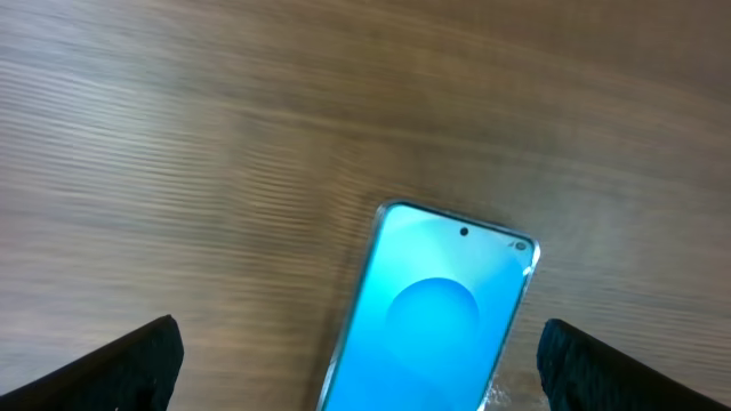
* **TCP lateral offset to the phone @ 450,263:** Right by 3.5 cm
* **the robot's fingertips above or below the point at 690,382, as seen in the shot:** Above
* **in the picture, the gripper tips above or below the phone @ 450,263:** Below
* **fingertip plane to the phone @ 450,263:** 5.2 cm
